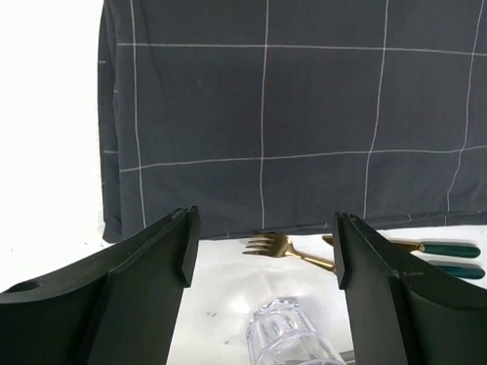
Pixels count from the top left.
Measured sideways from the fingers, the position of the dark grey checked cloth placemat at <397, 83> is 0.105 meters to the right.
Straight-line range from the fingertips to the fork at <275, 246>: 0.211 meters.
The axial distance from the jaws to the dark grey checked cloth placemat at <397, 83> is 0.187 meters.
